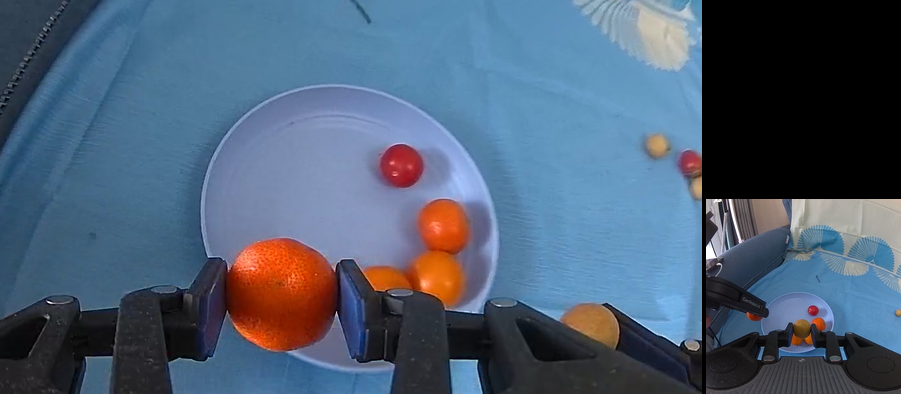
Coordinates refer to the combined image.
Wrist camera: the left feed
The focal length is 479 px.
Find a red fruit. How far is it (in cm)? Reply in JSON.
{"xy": [401, 164], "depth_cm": 31.2}
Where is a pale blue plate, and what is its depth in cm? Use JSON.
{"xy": [271, 137], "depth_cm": 31.9}
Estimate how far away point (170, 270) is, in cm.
27.8
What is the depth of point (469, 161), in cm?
32.2
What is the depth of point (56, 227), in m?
0.278
